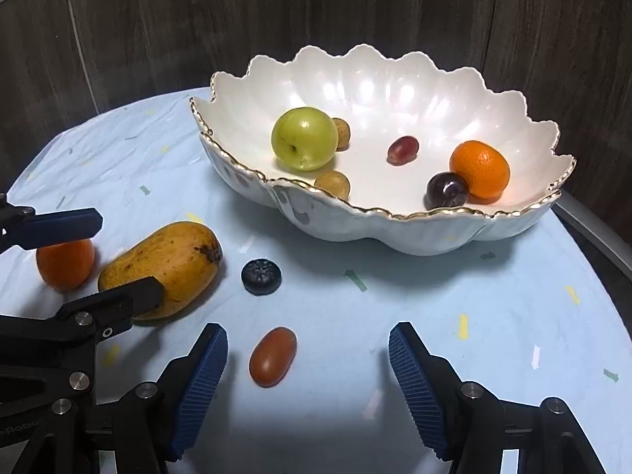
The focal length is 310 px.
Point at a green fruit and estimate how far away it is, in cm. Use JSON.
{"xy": [303, 137], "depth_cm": 20.3}
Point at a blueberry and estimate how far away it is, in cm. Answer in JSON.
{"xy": [261, 277], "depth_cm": 16.5}
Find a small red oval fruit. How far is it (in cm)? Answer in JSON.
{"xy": [272, 357], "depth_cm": 13.2}
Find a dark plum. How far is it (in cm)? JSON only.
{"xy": [447, 190], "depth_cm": 18.5}
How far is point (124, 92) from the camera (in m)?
0.41
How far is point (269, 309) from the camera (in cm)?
16.2
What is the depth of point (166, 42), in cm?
40.3
